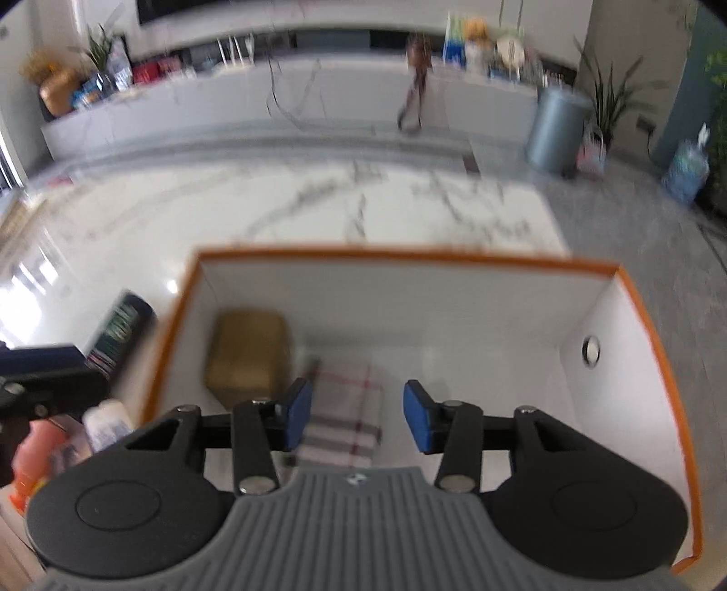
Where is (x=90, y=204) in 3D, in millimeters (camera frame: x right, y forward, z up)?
(-478, 446, 181)

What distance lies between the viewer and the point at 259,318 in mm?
233

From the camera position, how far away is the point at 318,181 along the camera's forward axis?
1.476 ft

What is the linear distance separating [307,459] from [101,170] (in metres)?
2.044

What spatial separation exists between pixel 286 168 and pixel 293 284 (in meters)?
0.329

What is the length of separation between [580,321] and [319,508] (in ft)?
0.918

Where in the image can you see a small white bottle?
(107, 425)

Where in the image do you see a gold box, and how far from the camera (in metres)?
(247, 354), 0.216 metres

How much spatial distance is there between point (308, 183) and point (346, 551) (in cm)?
46.0

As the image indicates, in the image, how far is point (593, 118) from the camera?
1272mm

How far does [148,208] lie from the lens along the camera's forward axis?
1.385 ft

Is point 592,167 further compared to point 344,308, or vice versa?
point 592,167

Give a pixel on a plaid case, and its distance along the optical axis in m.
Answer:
[343, 409], 0.233 m

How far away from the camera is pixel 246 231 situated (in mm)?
384

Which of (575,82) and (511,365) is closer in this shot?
(511,365)

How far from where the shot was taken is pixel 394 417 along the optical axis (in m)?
0.253

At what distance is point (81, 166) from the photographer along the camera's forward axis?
148.0 centimetres

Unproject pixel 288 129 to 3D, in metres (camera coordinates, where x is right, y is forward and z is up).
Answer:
(-0.344, 1.485, 0.865)

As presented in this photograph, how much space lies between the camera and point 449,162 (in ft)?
4.316

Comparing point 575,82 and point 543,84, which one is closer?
point 543,84
